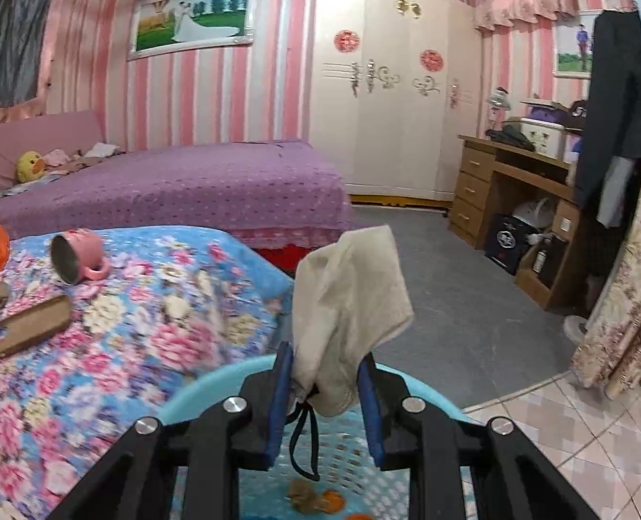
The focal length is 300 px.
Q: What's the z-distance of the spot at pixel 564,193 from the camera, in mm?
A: ~1032 millimeters
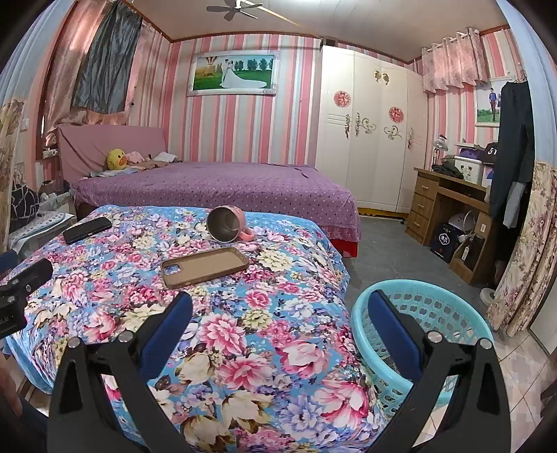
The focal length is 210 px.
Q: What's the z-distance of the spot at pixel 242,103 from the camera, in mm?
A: ~2665 millimeters
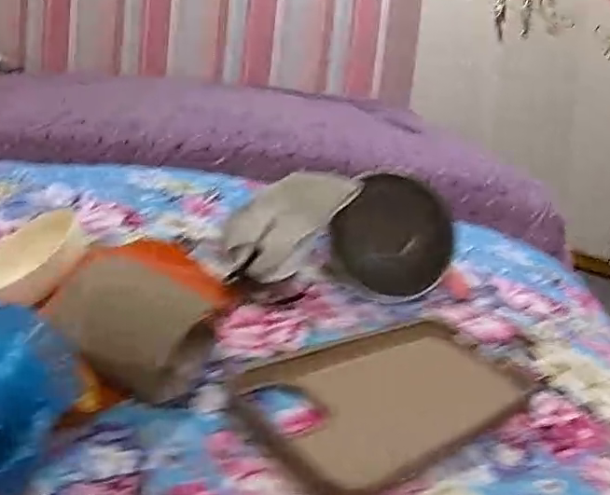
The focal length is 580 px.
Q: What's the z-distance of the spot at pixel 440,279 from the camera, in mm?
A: ~344 millimeters
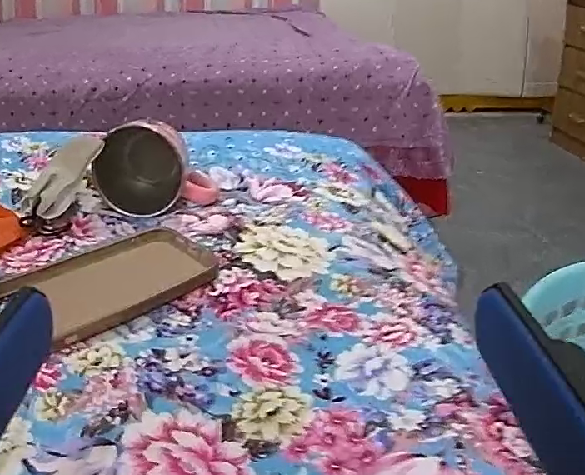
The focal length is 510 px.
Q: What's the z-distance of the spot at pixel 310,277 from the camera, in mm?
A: ~337 millimeters
